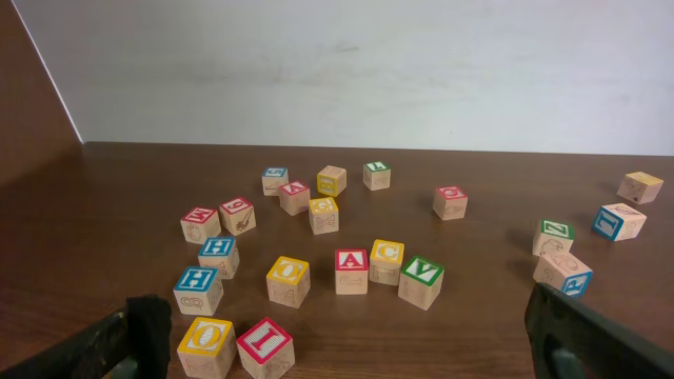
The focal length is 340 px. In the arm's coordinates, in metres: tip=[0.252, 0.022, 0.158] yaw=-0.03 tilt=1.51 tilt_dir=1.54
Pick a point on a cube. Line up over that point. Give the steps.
Cube: at (197, 290)
Spot straight below the gripper: below the image
Error right in the image ≈ -0.117 m
Error up in the image ≈ 0.143 m
Image right, in the arm's axes = (cos(yaw), sin(yaw)) = (cos(-0.03), sin(-0.03)) = (1.000, -0.030)
Image up, in the arm's axes = (-sin(yaw), cos(yaw)) = (0.030, 1.000)
Move = error right × image right + error up × image up = -0.117 × (1.000, -0.030) + 0.143 × (0.030, 1.000) = (-0.113, 0.147) m
Target = tip + move = (0.252, 0.022) + (-0.113, 0.147) = (0.139, 0.169) m
Length of the move = √((-0.113)² + 0.147²) = 0.185 m
Lined up before the move (within 0.02 m)? 0.185 ≥ 0.02, so no
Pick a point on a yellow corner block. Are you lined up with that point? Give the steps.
Yellow corner block: at (206, 333)
Spot straight below the gripper: below the image
Error right in the image ≈ -0.097 m
Error up in the image ≈ 0.102 m
Image right, in the arm's axes = (cos(yaw), sin(yaw)) = (cos(-0.03), sin(-0.03)) = (1.000, -0.030)
Image up, in the arm's axes = (-sin(yaw), cos(yaw)) = (0.030, 1.000)
Move = error right × image right + error up × image up = -0.097 × (1.000, -0.030) + 0.102 × (0.030, 1.000) = (-0.094, 0.105) m
Target = tip + move = (0.252, 0.022) + (-0.094, 0.105) = (0.158, 0.127) m
Length of the move = √((-0.094)² + 0.105²) = 0.141 m
Lined up (within 0.02 m)? 0.141 ≥ 0.02, so no
